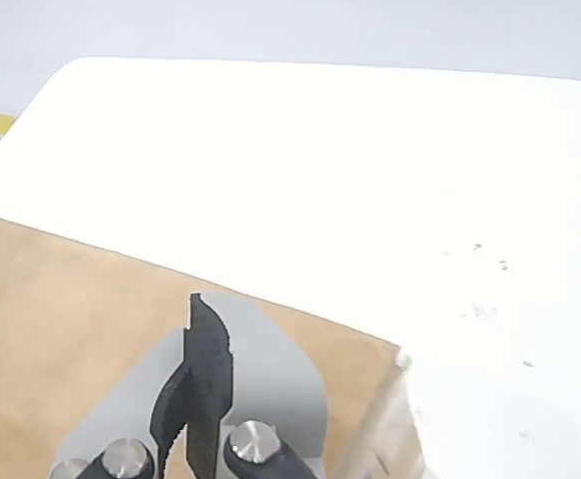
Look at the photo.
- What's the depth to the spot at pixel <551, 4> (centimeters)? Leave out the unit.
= 137.6
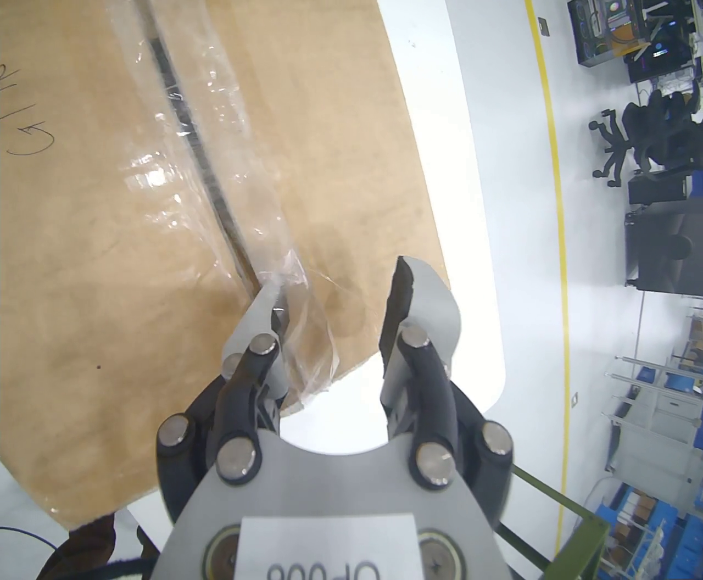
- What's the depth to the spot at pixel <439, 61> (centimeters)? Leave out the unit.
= 36.9
